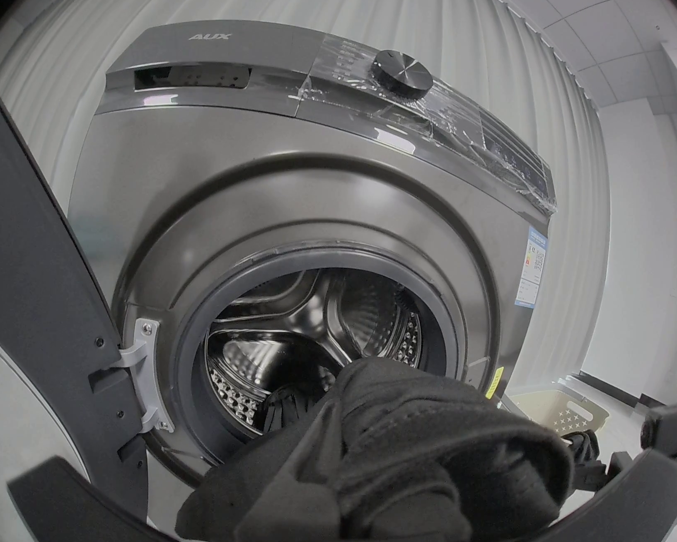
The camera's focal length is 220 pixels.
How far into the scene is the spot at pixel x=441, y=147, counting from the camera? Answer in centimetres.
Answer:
18.2 cm.
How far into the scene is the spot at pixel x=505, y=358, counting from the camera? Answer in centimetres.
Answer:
24.8 cm.
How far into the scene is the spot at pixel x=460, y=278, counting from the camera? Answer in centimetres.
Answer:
21.7 cm.
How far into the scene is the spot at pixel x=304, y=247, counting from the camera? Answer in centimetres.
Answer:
17.3 cm.
